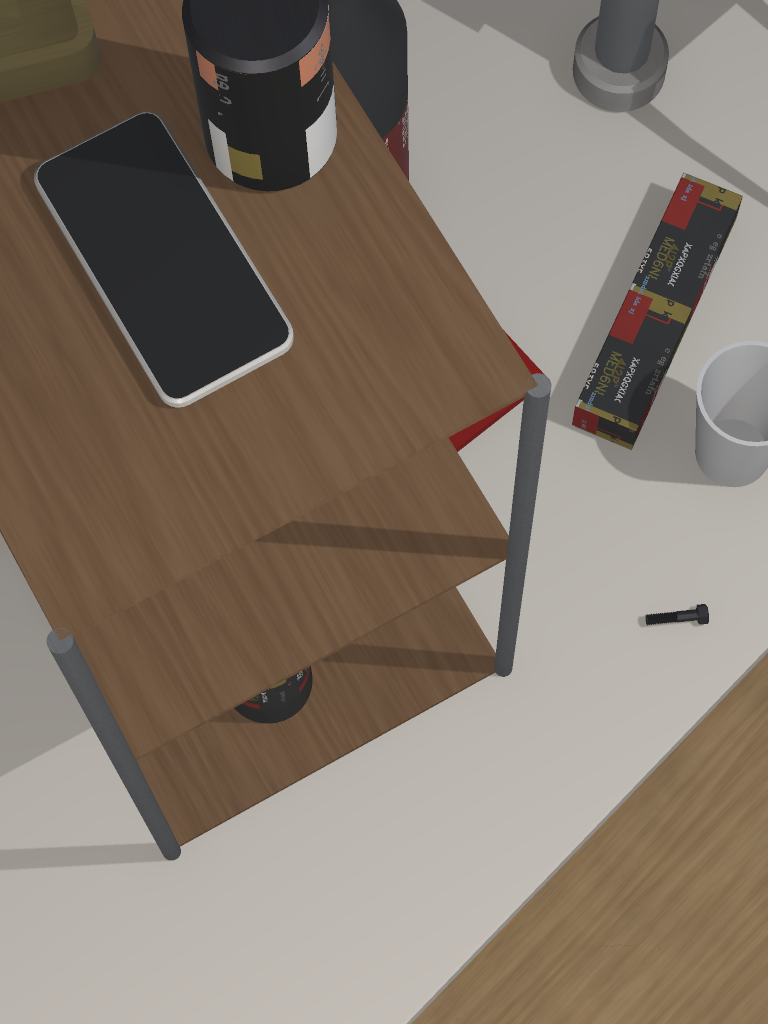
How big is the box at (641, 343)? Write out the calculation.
Real span ~ 20.3 cm
Edge pixels: (599, 436), (713, 184)
Apparent span = sqrt((713 - 599)**2 + (436 - 184)**2) = 277 px
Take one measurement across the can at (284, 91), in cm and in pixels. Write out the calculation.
Real span ~ 6.4 cm
Edge pixels: (197, 97), (333, 88)
Apparent span = sqrt((333 - 197)**2 + (97 - 88)**2) = 136 px
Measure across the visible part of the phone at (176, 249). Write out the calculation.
Real span ~ 7.1 cm
Edge pixels: (100, 295), (225, 221)
Apparent span = sqrt((225 - 100)**2 + (295 - 221)**2) = 145 px
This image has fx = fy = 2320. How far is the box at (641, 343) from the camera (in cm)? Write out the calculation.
Distance from the camera = focal length * real span / apparent span = 2320 * 20.3 / 277 = 170.0 cm
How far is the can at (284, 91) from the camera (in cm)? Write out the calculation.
Distance from the camera = focal length * real span / apparent span = 2320 * 6.4 / 136 = 109.2 cm
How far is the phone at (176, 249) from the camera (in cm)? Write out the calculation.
Distance from the camera = focal length * real span / apparent span = 2320 * 7.1 / 145 = 113.6 cm
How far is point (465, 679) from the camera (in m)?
1.580
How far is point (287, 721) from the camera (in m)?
1.572
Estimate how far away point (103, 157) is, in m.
1.144
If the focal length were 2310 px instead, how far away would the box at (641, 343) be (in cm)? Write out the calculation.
Distance from the camera = focal length * real span / apparent span = 2310 * 20.3 / 277 = 169.3 cm
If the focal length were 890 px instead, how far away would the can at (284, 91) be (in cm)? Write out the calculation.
Distance from the camera = focal length * real span / apparent span = 890 * 6.4 / 136 = 41.9 cm
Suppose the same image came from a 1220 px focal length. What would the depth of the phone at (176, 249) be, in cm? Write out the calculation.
Distance from the camera = focal length * real span / apparent span = 1220 * 7.1 / 145 = 59.7 cm
